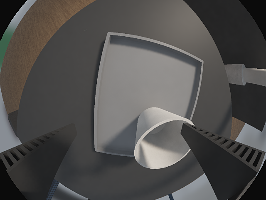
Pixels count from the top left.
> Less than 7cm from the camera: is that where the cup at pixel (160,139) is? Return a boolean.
False
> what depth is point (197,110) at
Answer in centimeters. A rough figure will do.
It's about 18cm away.
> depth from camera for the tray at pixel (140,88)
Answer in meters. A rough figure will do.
The depth is 0.15m.
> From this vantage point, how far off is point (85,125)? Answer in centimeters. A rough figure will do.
Somewhere near 16cm.
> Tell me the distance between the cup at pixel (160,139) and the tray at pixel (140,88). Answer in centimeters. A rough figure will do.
They're about 10cm apart.
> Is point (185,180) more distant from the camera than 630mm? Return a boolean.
False
